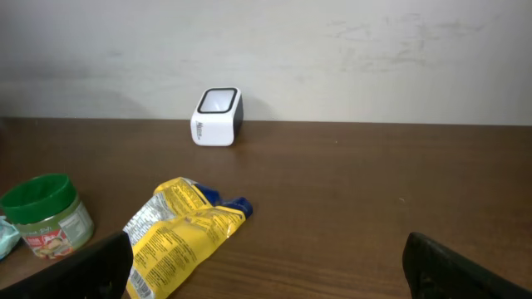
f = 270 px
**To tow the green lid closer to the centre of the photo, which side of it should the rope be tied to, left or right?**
right

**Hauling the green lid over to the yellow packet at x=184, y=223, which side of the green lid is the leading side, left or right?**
right

